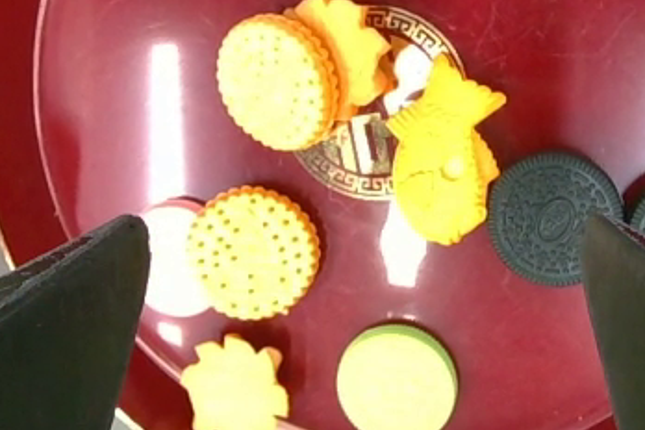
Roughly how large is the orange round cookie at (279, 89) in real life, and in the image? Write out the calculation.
Physical span ≈ 4.7 cm
Opposite edges: (256, 18), (300, 150)
Apparent span = √((300 − 256)² + (150 − 18)²) = 139 px
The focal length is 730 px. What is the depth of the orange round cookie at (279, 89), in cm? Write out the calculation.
Distance from the camera = focal length × physical span / apparent span = 730 × 4.7 / 139 = 24.7 cm
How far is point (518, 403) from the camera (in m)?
0.263
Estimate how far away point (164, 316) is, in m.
0.288
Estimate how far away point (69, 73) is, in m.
0.287
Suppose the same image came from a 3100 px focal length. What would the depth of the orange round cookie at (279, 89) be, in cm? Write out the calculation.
Distance from the camera = focal length × physical span / apparent span = 3100 × 4.7 / 139 = 104.8 cm
